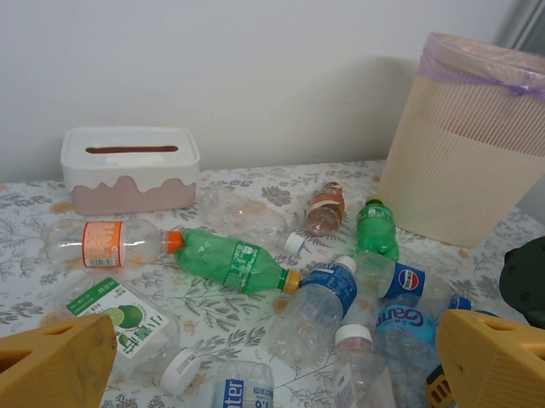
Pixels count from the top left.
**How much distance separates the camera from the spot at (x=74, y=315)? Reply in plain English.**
Roughly 33.1cm.

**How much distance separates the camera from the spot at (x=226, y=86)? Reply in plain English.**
Roughly 62.4cm.

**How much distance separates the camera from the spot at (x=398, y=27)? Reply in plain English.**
Roughly 69.0cm.

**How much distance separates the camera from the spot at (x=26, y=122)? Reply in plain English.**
Roughly 53.4cm.

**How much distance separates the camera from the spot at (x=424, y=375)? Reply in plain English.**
Roughly 36.2cm.

